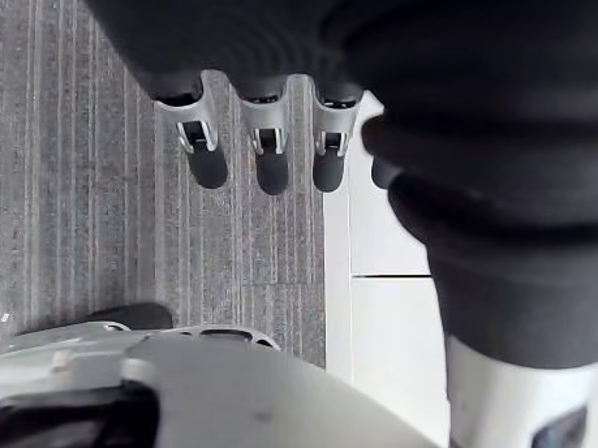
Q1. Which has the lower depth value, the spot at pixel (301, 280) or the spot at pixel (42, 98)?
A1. The spot at pixel (42, 98).

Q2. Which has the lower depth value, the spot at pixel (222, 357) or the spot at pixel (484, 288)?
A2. The spot at pixel (484, 288).

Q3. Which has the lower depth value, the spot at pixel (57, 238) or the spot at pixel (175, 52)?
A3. The spot at pixel (175, 52).

